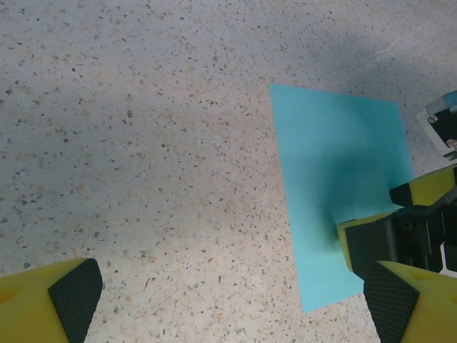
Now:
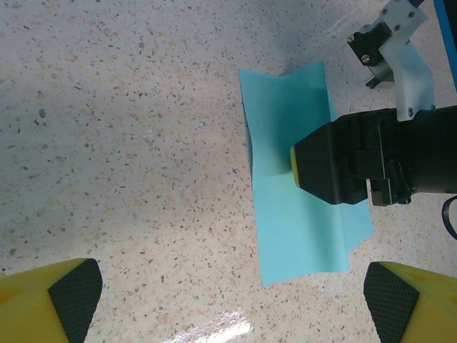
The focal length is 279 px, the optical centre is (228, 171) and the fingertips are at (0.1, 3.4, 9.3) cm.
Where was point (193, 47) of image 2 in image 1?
[260, 63]
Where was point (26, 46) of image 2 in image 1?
[122, 55]
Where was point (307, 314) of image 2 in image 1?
[355, 338]
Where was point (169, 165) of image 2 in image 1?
[233, 170]
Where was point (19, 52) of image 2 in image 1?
[116, 60]
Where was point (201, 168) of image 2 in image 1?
[261, 176]
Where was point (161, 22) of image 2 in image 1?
[233, 39]
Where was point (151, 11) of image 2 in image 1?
[225, 28]
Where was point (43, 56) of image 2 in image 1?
[135, 64]
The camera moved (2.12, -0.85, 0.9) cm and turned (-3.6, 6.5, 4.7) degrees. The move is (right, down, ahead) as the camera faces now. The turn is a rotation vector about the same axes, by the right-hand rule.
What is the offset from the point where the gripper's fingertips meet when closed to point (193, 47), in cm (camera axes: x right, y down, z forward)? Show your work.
Match in image 1: (260, 63)
Lens distortion: small
Corrected for the turn = (260, 63) rotated by (3.6, -6.5, -4.7) degrees = (219, 42)
Disparity in x = 219 - 193 = 26 px
Pixels from centre = 219 - 228 = -9 px
Depth = (focal length × move right - pixels from centre × move ahead) / disparity = (279 × 2.12 - (-9) × 0.9) / 26 = (591.48 - (-8.1)) / 26 = 599.58 / 26 = 23.1 cm
Right of the camera = (x - centre x) × depth / focal length = (193 - 228) × 23.1 / 279 = -2.9 cm
Down from the camera = (y - centre y) × depth / focal length = (47 - 171) × 23.1 / 279 = -10.3 cm
Offset = (right, down, depth) - fingertips = (-2.9, -10.3, 23.1) - (0.1, 3.4, 9.3) = (-3.0, -13.7, 13.8) cm
Is that point where the fingertips would close? no
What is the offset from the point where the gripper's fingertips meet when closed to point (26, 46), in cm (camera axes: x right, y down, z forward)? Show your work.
Match in image 1: (122, 55)
Lens distortion: small
Corrected for the turn = (122, 55) rotated by (3.6, -6.5, -4.7) degrees = (69, 38)
Disparity in x = 69 - 26 = 43 px
Pixels from centre = 69 - 228 = -159 px
Depth = (focal length × move right - pixels from centre × move ahead) / disparity = (279 × 2.12 - (-159) × 0.9) / 43 = (591.48 - (-143.1)) / 43 = 734.58 / 43 = 17.1 cm
Right of the camera ≈ -12.5 cm
Down from the camera ≈ -7.8 cm
Offset = (right, down, depth) - fingertips = (-12.5, -7.8, 17.1) - (0.1, 3.4, 9.3) = (-12.6, -11.2, 7.8) cm
Is that point where the fingertips would close? no
